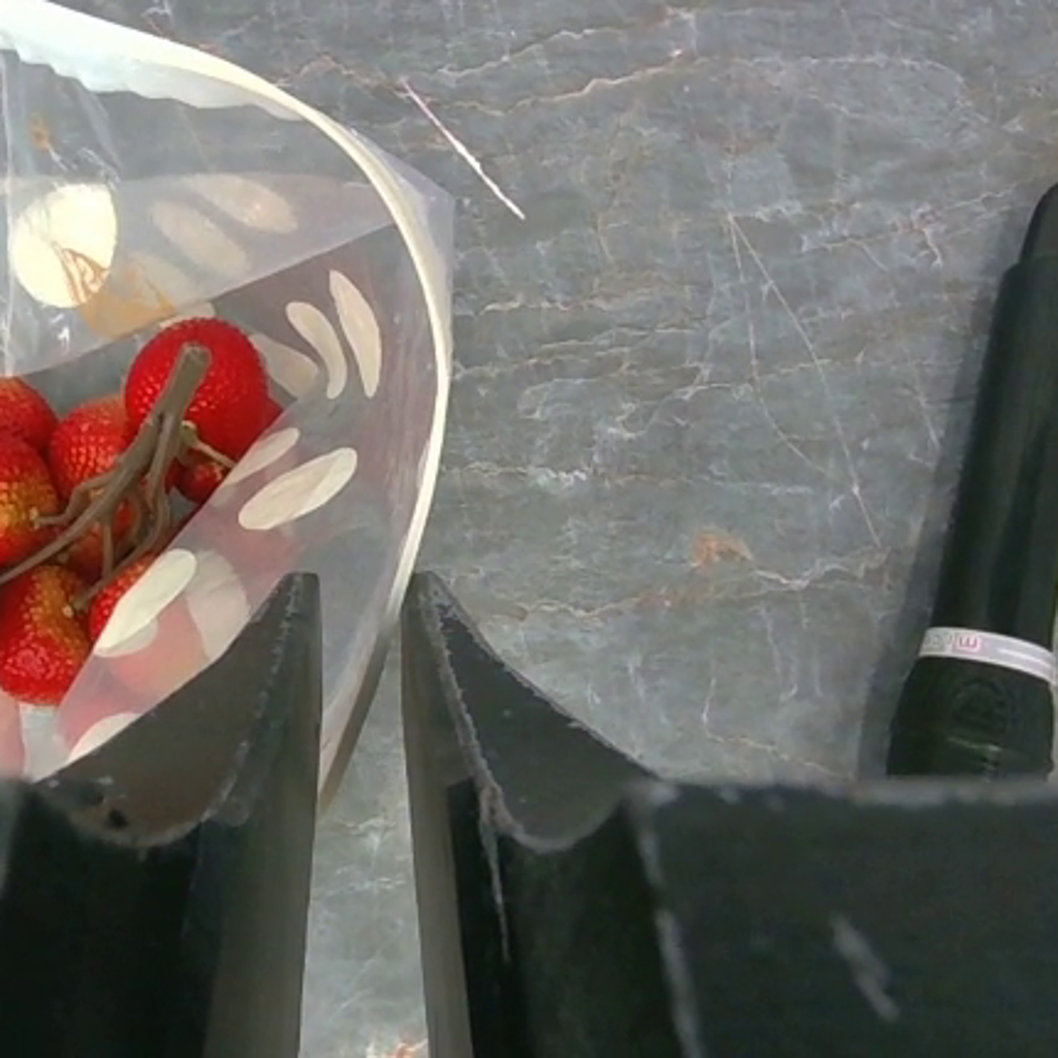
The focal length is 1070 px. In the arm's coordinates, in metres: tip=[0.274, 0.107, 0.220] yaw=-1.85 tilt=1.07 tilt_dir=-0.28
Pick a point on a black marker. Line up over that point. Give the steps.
Black marker: pixel (973, 724)
Spot straight below the gripper: (363, 634)
Offset right in the picture ≈ 0.183 m
Offset up in the picture ≈ -0.029 m
Picture right, in the arm's axes = (cos(yaw), sin(yaw)) = (cos(-1.85), sin(-1.85)) = (-0.276, -0.961)
Picture up, in the arm's axes = (-sin(yaw), cos(yaw)) = (0.961, -0.276)
Move = offset right × picture right + offset up × picture up = 0.183 × (-0.276, -0.961) + (-0.029) × (0.961, -0.276) = (-0.078, -0.168) m
Target = tip + move = (0.274, 0.107) + (-0.078, -0.168) = (0.196, -0.061) m
Distance to move = √((-0.078)² + (-0.168)²) = 0.185 m
Lined up already (within 0.02 m)? 0.185 ≥ 0.02, so no
